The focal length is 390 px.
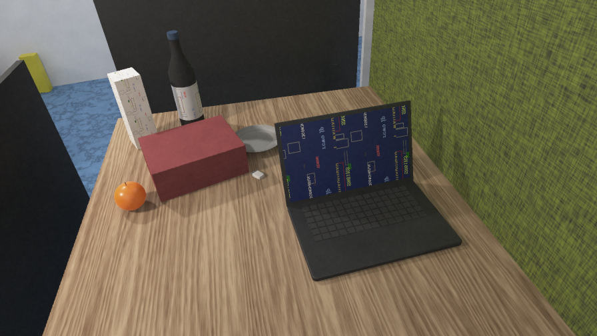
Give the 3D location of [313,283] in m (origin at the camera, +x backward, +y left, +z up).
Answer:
(-0.763, -0.029, -0.225)

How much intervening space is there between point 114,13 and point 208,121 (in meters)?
0.588

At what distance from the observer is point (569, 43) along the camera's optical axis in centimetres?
58.3

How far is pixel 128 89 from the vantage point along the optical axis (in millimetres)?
1074

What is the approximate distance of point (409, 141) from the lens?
37.50 inches

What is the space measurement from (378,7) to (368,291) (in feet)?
3.045

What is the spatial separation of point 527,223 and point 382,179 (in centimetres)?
33.0

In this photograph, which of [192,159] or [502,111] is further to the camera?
[192,159]

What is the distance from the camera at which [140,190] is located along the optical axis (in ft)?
3.073

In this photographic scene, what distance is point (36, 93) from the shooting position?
123.2 centimetres

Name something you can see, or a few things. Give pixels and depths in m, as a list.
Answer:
- box (132, 104): 1.102 m
- bottle (183, 83): 1.152 m
- plate (258, 137): 1.192 m

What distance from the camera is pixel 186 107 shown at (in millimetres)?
1196

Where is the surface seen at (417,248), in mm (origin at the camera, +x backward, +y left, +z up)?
(-807, -245, -165)

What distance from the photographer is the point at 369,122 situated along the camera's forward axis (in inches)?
35.99

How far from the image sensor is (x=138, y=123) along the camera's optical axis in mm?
1138

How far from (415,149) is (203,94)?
87.8 cm

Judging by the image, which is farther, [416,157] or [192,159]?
[416,157]

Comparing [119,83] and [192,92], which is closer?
[119,83]
